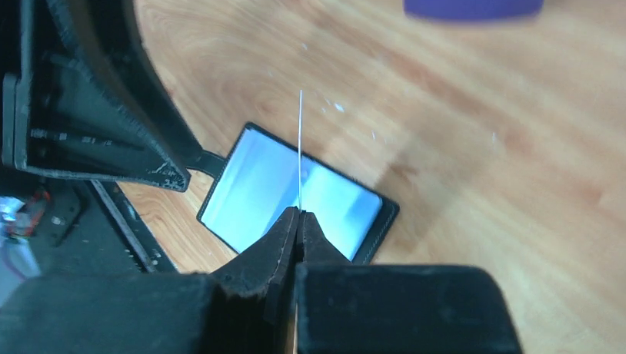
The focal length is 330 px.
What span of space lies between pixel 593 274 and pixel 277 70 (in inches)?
10.66

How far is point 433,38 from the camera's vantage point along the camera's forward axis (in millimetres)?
246

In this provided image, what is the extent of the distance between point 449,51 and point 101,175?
0.24 m

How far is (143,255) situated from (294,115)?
0.21 m

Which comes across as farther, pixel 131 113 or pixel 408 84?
pixel 408 84

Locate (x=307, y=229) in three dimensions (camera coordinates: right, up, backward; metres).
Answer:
(-0.002, -0.019, -0.116)

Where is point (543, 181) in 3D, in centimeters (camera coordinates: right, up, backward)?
(14.3, -0.3, -20.3)

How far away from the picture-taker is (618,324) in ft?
0.59

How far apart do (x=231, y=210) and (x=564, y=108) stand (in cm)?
25.2

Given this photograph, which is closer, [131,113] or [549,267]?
[131,113]

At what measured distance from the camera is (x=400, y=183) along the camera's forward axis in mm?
239

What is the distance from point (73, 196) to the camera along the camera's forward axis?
0.38 meters

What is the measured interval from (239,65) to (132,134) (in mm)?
167

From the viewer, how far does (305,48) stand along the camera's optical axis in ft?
0.95

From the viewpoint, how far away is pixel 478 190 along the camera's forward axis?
0.714ft

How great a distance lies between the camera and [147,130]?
0.18m

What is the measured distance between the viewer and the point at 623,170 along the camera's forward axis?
0.618 ft

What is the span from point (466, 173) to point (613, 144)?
81 mm

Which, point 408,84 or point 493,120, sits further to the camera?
point 408,84

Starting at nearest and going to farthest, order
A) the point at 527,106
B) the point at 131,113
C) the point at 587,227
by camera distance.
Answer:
the point at 131,113 → the point at 587,227 → the point at 527,106

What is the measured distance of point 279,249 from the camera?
3.85 inches

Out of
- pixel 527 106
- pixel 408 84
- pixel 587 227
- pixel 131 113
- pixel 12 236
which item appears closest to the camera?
pixel 131 113

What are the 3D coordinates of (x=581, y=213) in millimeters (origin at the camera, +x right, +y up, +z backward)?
(159, -22, -193)
